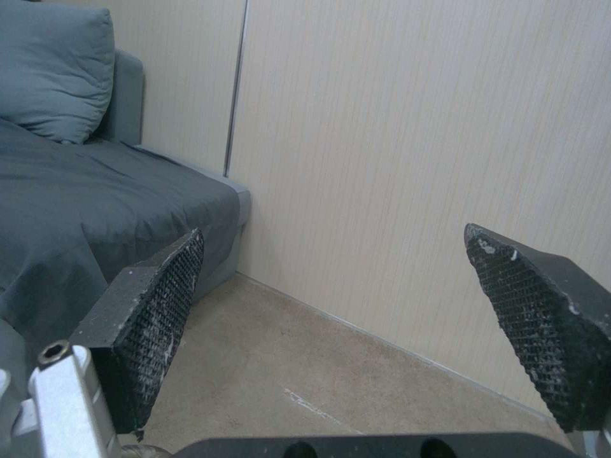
Q: Is the surface at 350,291 or is the surface at 545,165 the farther one from the camera?
A: surface at 350,291
Q: Which is closer to where the photo was taken from, the surface at 114,248 or the surface at 488,389?
A: surface at 114,248
Q: How much distance separates the camera from the surface at 352,213 in cm? Round it. Leave out the unit.
A: 110
